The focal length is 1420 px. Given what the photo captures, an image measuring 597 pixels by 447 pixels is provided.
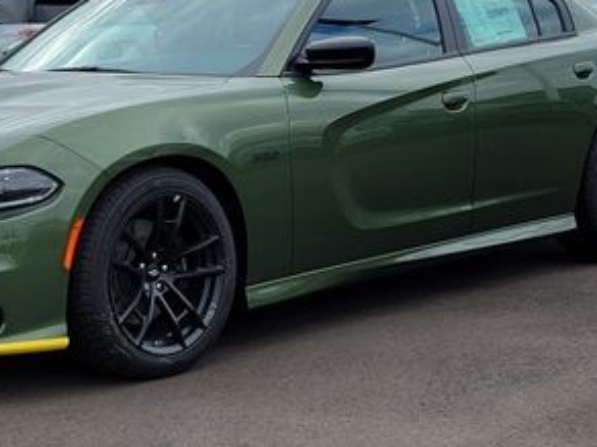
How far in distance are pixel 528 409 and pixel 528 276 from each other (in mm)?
2346

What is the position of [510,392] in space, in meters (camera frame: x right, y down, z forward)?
(0.71, 0.57, 4.83)

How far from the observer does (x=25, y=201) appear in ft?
15.3

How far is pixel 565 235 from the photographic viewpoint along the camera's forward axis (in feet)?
23.1

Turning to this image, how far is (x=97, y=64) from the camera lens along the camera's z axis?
5893mm

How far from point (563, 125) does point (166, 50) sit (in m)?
2.03

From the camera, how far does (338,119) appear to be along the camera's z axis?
5632 millimetres

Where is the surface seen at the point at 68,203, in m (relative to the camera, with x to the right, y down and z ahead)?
(-0.77, -0.07, 4.70)

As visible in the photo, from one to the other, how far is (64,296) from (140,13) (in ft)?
6.10

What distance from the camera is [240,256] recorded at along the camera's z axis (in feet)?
17.6

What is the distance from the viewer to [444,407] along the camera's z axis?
4.66 metres

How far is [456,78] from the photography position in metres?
6.19

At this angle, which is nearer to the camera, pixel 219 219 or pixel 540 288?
pixel 219 219

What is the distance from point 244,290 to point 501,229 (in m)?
1.64

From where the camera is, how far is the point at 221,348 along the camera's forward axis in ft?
18.1

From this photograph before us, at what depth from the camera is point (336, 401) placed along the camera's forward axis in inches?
187

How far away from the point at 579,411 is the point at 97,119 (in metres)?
1.89

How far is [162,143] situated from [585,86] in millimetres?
2678

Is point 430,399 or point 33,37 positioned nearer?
point 430,399

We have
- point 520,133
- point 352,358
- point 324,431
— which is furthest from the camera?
point 520,133

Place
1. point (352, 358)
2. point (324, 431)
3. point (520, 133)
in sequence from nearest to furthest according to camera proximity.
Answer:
point (324, 431)
point (352, 358)
point (520, 133)

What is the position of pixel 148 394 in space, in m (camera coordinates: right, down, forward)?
(-0.51, 0.58, 4.83)

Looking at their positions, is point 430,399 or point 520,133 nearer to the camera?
point 430,399
